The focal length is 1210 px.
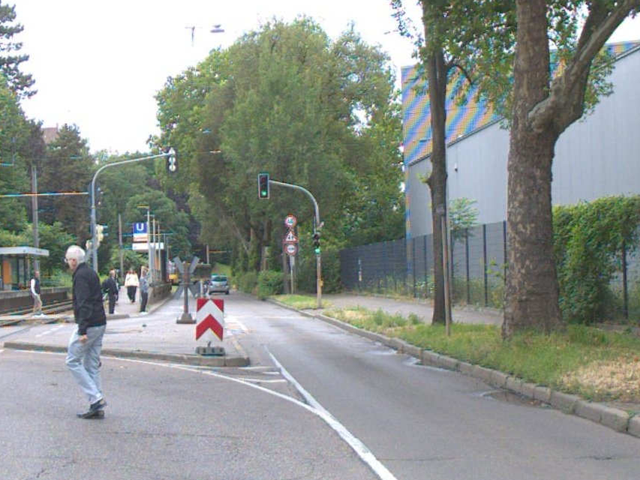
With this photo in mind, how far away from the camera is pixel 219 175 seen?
7634 centimetres

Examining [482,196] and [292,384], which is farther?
[482,196]

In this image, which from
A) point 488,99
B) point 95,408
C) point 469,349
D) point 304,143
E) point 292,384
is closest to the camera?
point 95,408

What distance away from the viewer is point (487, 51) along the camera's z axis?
90.5 ft

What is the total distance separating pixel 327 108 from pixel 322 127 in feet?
8.49

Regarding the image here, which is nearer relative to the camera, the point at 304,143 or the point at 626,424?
the point at 626,424

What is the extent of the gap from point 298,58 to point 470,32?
180 ft

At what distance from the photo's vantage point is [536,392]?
16.5 m

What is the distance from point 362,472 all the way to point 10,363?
1290 cm

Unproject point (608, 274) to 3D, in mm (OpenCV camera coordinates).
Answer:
(6539, 745, 28255)

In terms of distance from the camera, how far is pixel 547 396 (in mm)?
16046

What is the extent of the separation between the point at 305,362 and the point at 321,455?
38.7ft

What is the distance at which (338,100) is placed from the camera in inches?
2882

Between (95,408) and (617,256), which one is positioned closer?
(95,408)

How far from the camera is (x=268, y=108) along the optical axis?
68.9 meters

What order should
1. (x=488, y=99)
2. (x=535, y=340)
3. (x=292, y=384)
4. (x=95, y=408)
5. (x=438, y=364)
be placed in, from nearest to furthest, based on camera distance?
(x=95, y=408), (x=292, y=384), (x=535, y=340), (x=438, y=364), (x=488, y=99)

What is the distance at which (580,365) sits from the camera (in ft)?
54.5

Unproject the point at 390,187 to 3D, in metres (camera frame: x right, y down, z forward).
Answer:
(4.55, -3.26, 79.97)

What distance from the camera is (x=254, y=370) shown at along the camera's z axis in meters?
20.1

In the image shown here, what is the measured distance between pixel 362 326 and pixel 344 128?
42822 mm

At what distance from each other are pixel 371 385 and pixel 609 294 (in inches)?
467

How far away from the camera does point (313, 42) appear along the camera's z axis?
7590 cm

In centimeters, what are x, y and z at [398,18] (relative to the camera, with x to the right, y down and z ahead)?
(188, -509, 2956)
